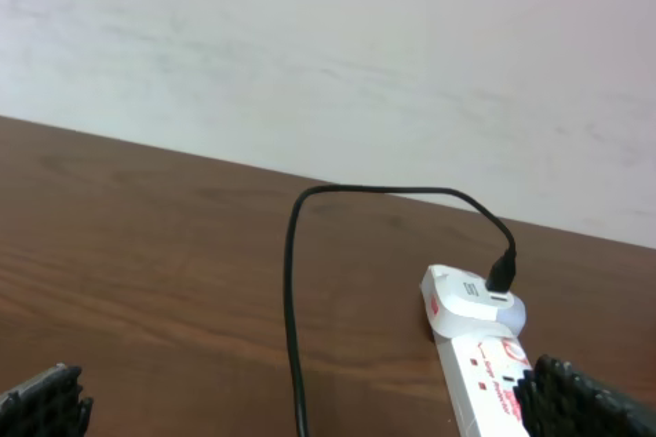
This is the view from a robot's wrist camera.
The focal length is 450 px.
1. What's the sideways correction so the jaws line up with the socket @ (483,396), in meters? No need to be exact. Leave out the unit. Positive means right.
0.13
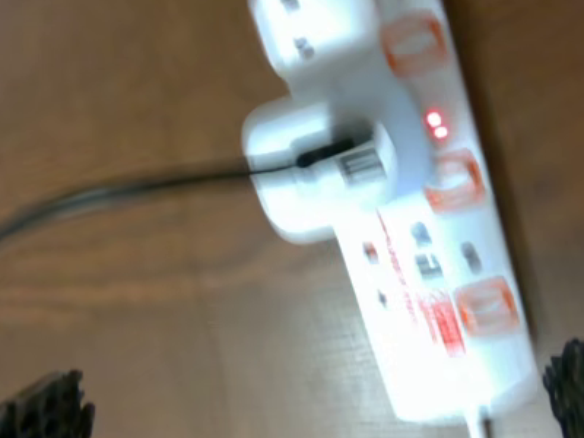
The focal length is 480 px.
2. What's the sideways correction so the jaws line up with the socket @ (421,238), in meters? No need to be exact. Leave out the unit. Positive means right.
0.05
